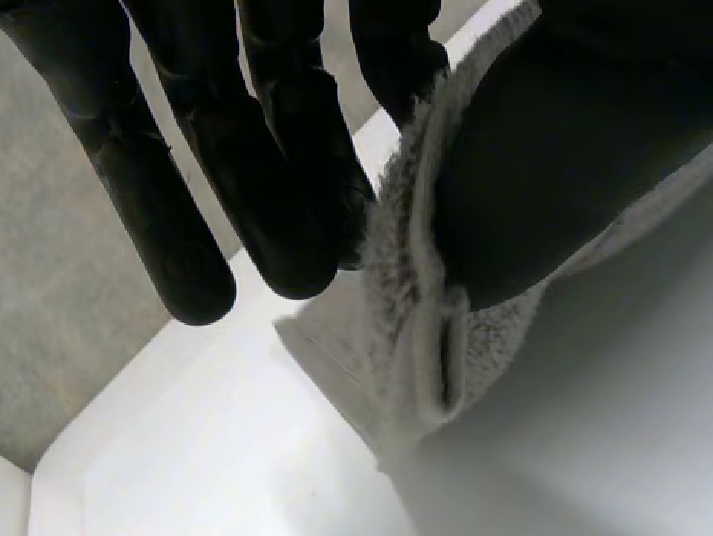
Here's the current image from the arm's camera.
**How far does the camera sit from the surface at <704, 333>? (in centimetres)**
~21.9 cm

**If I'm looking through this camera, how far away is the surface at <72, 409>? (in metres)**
~0.671 m

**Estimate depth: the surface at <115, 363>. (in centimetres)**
~68.4 cm

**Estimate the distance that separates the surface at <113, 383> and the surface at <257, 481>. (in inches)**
~14.9 in

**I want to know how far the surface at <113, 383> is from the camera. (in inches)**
~26.2 in

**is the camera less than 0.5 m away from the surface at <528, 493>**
yes

